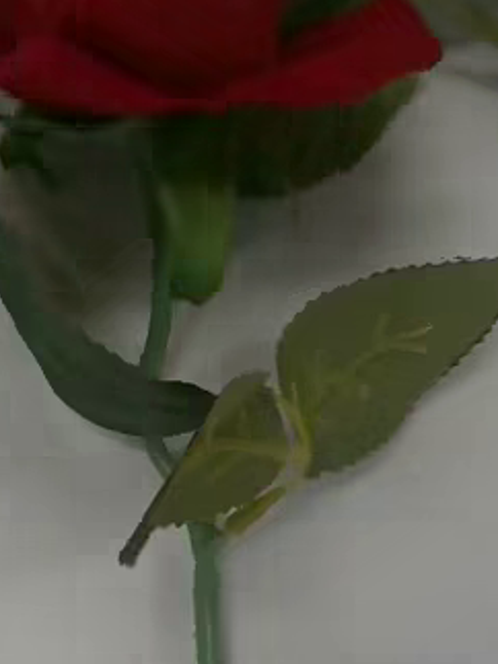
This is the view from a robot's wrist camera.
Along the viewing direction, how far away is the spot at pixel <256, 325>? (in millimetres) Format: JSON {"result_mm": 171}
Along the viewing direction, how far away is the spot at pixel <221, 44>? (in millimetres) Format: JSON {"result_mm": 122}
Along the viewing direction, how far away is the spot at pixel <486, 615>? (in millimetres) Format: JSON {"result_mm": 176}
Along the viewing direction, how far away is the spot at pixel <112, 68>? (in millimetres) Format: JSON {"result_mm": 115}
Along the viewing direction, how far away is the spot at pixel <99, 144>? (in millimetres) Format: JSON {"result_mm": 167}
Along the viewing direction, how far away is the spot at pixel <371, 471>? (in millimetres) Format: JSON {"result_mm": 173}
